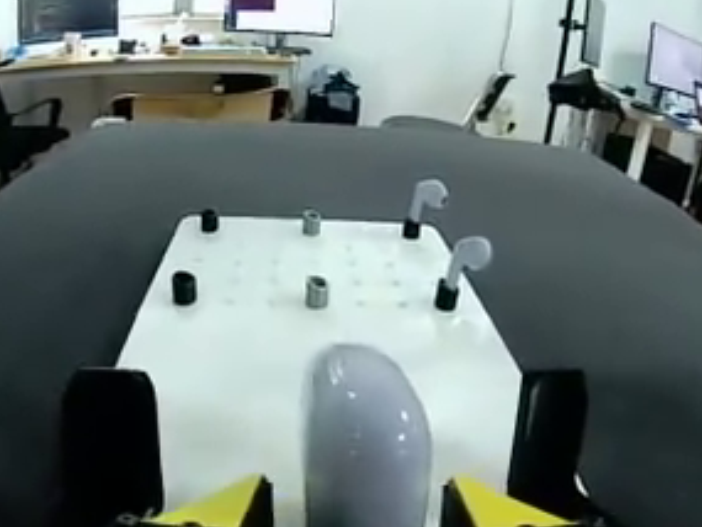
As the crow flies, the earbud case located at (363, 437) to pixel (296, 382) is 10 cm.
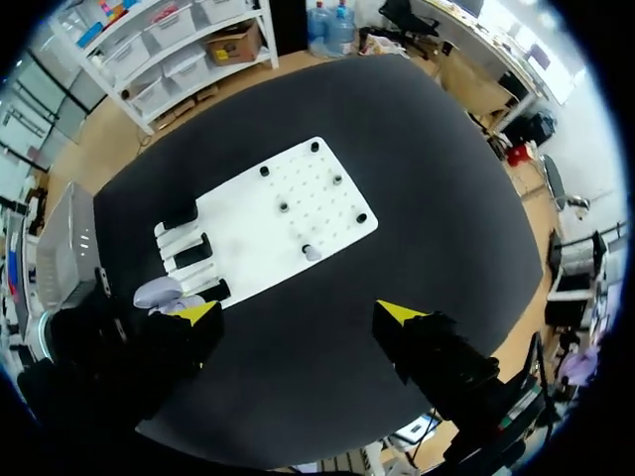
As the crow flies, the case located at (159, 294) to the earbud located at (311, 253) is 16 cm.
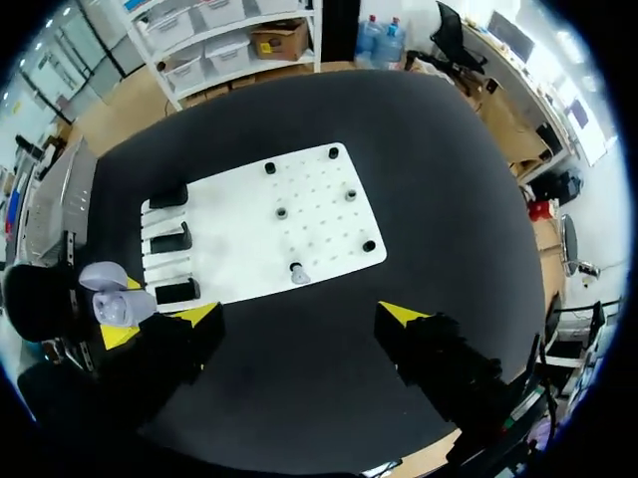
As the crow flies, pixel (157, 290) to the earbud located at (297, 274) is 16 cm.
